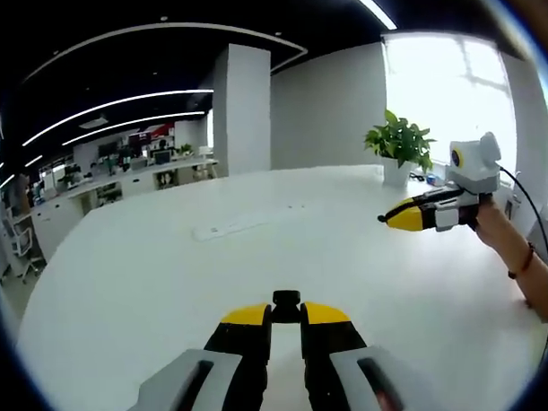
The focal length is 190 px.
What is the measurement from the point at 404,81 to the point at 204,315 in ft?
8.46

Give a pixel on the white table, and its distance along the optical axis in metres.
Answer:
[164,260], 0.255 metres

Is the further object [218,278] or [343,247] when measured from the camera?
[343,247]

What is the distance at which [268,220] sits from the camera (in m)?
0.40

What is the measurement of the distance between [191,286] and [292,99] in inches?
120.77

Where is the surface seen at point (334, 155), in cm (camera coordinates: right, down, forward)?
(79.1, -66.8, 238.4)

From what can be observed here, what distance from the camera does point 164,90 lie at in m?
2.89

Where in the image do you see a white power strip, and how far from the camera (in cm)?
(231, 227), 37.1 cm

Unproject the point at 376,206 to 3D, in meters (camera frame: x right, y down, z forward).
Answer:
(0.286, 0.001, 0.479)

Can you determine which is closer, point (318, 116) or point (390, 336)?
point (390, 336)

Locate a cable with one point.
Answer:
(544,237)

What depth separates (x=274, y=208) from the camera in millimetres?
468

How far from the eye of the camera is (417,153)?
621 mm

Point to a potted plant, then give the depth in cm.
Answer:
(399, 144), 64.3 cm

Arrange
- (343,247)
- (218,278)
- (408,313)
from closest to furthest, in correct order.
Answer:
(408,313) < (218,278) < (343,247)

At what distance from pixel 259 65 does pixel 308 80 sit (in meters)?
0.82

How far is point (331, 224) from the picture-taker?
374mm

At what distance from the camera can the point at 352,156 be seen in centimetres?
217.7

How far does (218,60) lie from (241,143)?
1254 millimetres

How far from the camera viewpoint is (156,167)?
184.1 cm

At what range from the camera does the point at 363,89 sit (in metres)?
1.81
